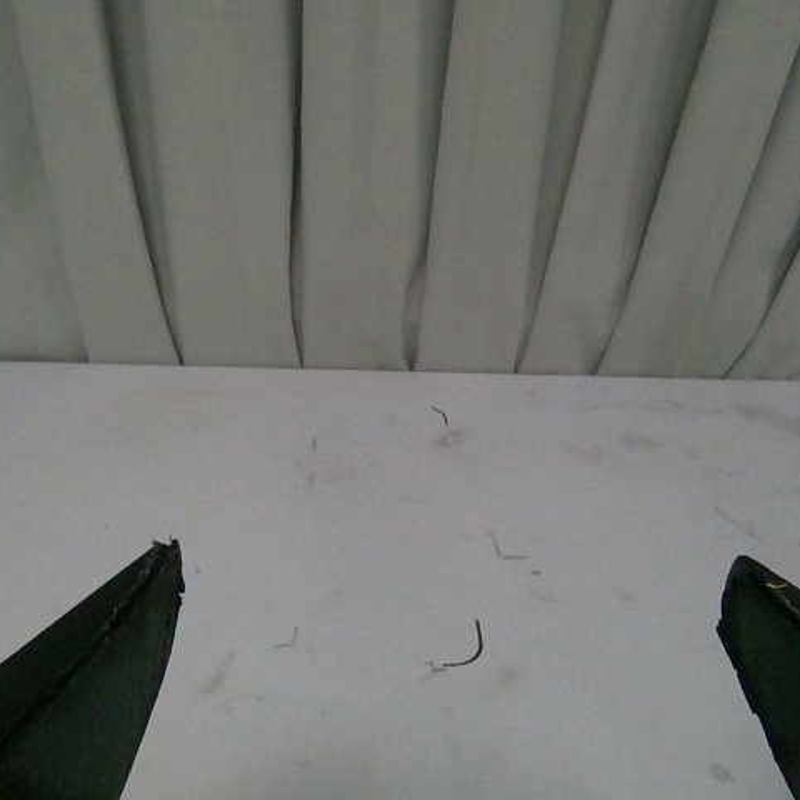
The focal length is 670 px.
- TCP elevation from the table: 25.5 cm
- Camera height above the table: 32.4 cm
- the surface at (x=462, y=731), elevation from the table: 0.0 cm
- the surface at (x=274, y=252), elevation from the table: 13.5 cm
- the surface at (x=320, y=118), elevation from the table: 25.2 cm
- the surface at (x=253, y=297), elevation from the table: 8.6 cm
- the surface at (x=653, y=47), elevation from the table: 31.2 cm
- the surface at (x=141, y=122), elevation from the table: 24.2 cm
